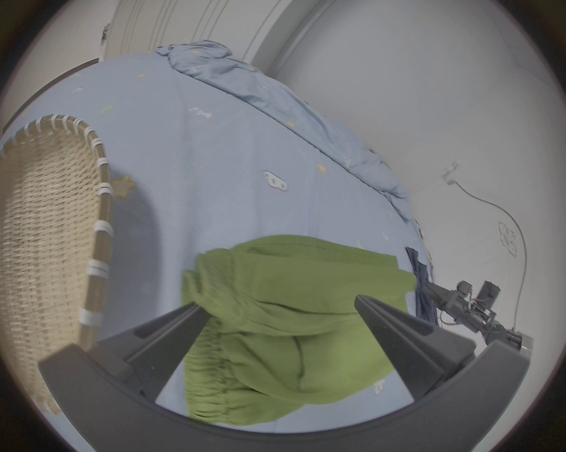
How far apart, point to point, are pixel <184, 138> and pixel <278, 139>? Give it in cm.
22.8 cm

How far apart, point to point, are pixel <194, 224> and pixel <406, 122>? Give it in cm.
182.2 cm

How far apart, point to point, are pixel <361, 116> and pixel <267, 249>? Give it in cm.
157.5 cm

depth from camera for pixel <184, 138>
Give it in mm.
198 mm

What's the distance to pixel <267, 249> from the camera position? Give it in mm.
180 mm

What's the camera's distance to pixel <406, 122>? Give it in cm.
101.5 cm

